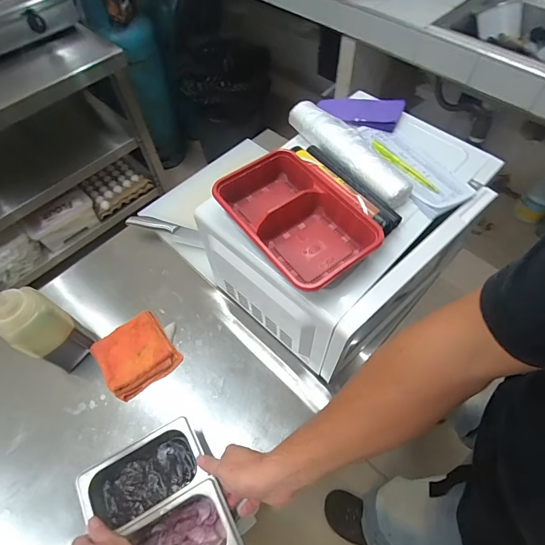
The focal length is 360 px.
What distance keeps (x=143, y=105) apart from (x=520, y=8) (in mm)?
1530

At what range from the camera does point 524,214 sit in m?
1.63

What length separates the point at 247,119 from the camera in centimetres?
163.0

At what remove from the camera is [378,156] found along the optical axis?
1.776ft

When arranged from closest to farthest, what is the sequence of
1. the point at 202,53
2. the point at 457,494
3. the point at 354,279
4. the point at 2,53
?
the point at 354,279
the point at 457,494
the point at 2,53
the point at 202,53

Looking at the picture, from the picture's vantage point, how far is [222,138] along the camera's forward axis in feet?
5.62

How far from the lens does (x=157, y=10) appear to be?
153.6cm

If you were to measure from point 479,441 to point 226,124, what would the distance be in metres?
1.55

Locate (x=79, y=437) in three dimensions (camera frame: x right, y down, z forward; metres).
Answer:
(-0.318, 0.273, 0.597)

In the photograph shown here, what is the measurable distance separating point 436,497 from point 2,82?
66.18 inches

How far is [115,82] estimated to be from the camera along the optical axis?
4.175 feet

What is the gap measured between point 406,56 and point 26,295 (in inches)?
49.63

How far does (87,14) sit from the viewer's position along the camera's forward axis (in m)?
1.36

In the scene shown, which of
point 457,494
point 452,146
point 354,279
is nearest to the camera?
point 354,279

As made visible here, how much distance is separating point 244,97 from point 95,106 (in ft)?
2.46

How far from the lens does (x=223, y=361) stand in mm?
649

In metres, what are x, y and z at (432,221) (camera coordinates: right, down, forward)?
(0.229, -0.073, 0.510)

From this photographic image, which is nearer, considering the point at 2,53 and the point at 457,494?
the point at 457,494

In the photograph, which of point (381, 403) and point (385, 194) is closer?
point (381, 403)

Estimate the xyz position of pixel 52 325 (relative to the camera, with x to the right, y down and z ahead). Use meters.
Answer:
(-0.344, 0.083, 0.567)

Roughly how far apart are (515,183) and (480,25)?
2.217ft

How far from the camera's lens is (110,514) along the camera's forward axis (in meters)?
0.51

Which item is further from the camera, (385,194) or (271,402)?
(271,402)
